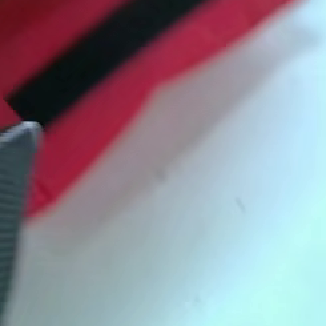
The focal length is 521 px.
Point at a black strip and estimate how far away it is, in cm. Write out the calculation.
Position in the image: (125, 32)
Opposite edges: (111, 14), (140, 51)
Apparent span = sqrt((140 - 111)**2 + (51 - 14)**2) = 47 px
True span ~ 2.1 cm
Depth = focal length * true span / apparent span = 521 * 2.1 / 47 = 23.3 cm
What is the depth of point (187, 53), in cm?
22.3
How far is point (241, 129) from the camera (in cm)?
24.8
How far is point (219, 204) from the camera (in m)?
0.228
